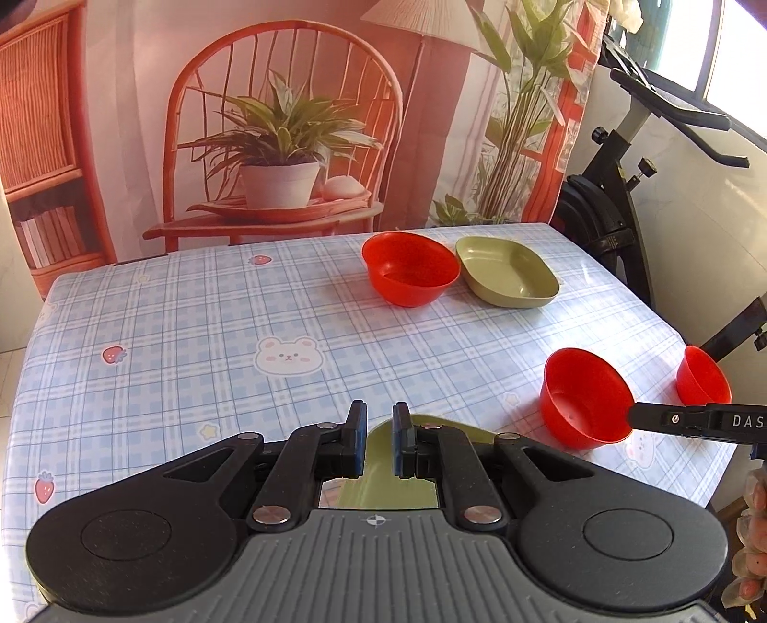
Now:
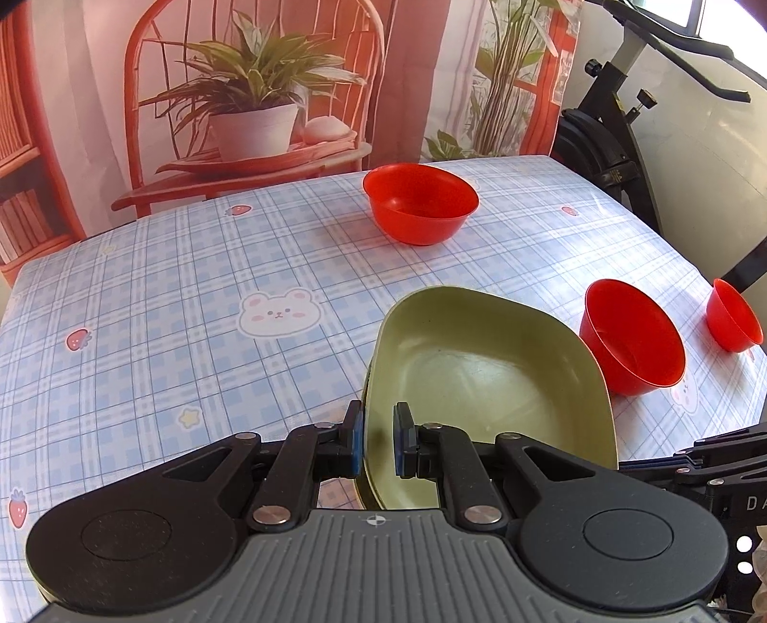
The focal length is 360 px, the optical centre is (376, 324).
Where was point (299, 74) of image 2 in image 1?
[323, 135]
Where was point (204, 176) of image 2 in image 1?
[230, 219]
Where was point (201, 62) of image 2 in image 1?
[237, 115]
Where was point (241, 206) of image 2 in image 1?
[263, 257]
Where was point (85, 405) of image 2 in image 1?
[118, 410]
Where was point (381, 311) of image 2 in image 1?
[372, 363]
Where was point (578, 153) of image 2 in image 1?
[579, 218]
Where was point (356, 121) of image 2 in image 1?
[371, 181]
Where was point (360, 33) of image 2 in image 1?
[381, 101]
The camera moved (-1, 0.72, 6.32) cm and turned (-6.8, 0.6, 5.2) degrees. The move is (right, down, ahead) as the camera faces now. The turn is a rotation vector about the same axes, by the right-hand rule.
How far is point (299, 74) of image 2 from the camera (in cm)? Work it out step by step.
In image 1: (323, 135)
Lens distortion: too large to triangulate
Depth by eye ≈ 43.7 cm
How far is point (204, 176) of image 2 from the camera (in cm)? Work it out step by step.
In image 1: (230, 219)
Lens distortion: too large to triangulate
Depth by eye ≈ 49.0 cm
